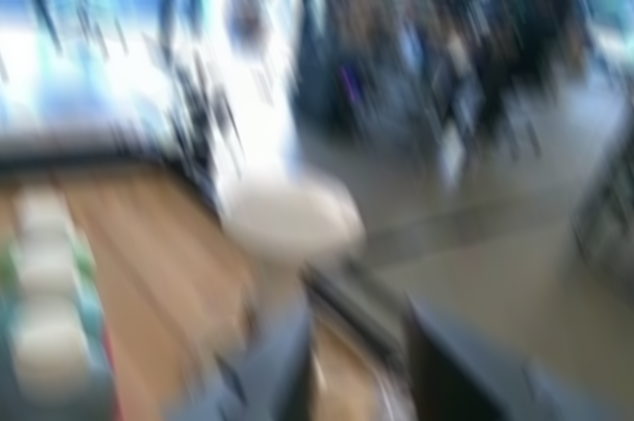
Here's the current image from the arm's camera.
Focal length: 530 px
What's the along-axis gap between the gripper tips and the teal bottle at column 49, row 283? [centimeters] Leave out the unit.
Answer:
12.1
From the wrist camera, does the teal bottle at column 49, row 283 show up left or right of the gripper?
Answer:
left
